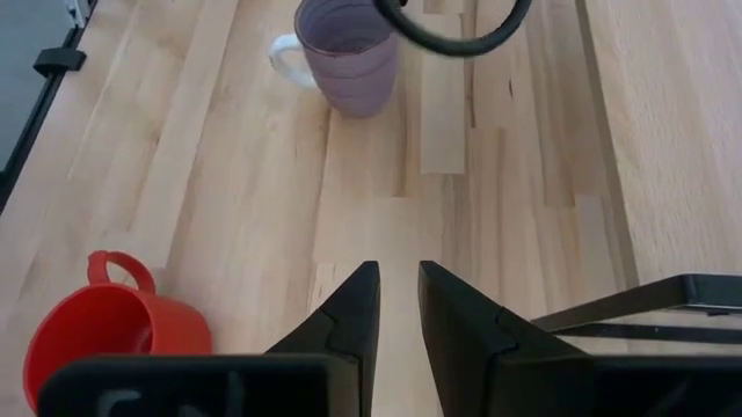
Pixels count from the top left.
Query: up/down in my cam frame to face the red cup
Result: Down.
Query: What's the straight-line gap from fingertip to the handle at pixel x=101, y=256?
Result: 0.261 metres.
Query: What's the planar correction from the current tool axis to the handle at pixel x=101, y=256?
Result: Left: 0.204 metres, down: 0.071 metres.
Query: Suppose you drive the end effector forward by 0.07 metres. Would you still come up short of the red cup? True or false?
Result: True.
